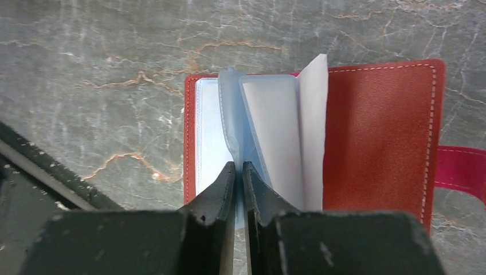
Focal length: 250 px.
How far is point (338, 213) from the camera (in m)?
0.034
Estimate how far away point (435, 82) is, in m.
0.128
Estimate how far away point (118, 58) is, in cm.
20.4
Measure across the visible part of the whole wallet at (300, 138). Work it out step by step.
Physical size ≈ 15.8 cm
Opposite edges: (184, 133), (438, 144)
Size in pixels = √((438 − 184)² + (144 − 133)²) = 254 px
